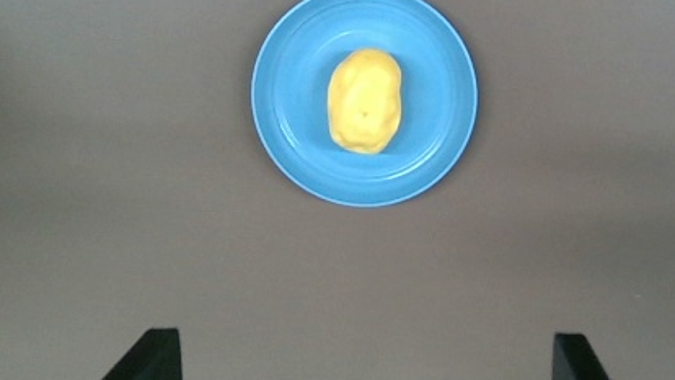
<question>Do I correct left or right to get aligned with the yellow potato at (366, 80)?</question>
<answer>Left.</answer>
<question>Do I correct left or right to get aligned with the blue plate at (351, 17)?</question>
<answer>Left.</answer>
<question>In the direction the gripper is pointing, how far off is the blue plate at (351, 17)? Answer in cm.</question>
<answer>41.0 cm.</answer>
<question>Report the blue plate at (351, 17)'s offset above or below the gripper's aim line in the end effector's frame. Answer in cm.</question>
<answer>Up by 10.1 cm.</answer>
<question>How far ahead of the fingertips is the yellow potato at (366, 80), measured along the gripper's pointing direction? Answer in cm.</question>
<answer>36.8 cm.</answer>
